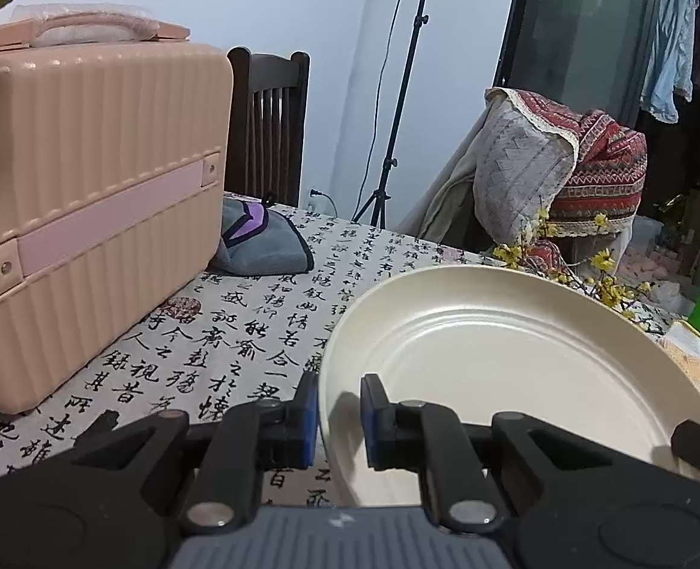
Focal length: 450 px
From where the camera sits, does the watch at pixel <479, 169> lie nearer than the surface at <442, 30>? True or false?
Not in frame.

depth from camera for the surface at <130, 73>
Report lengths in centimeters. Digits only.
24.6

